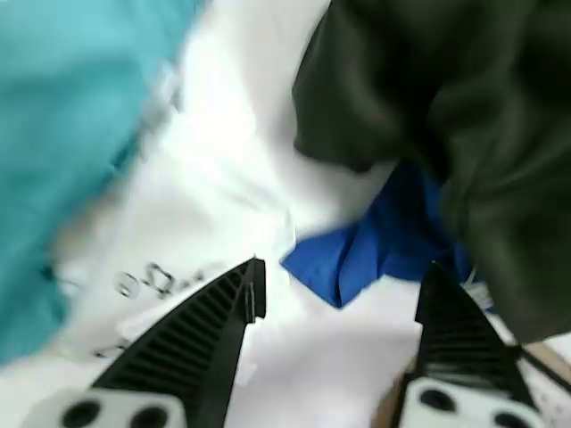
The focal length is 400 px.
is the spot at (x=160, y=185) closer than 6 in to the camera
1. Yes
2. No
2
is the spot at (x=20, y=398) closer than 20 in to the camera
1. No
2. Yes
2
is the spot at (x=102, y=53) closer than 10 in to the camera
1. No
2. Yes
2
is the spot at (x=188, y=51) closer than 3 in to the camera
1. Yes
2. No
2
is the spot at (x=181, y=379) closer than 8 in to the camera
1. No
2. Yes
2
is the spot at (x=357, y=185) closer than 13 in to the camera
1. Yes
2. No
1
